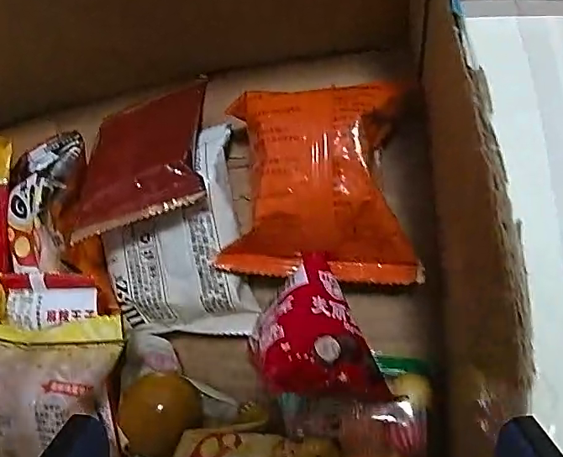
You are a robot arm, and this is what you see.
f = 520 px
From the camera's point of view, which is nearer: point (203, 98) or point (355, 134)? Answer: point (355, 134)
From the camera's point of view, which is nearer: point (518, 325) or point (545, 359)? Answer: point (518, 325)
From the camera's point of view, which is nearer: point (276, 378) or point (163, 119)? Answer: point (276, 378)
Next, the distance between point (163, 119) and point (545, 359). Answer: 21.1 centimeters
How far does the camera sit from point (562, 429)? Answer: 20.3 centimeters
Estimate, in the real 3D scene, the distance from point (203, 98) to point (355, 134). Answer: 9.2 centimeters
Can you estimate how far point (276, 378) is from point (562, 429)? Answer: 14.2 centimeters
